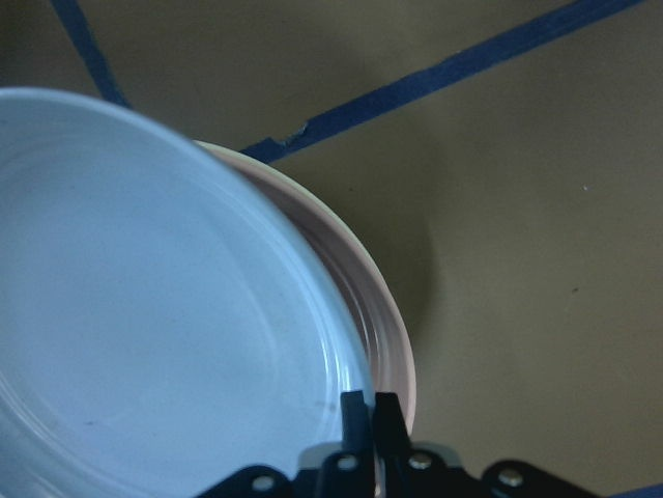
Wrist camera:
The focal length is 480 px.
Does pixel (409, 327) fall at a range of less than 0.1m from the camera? nope
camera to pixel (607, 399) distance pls about 0.232m
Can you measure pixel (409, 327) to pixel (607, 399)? about 0.103m
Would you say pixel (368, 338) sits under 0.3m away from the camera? yep
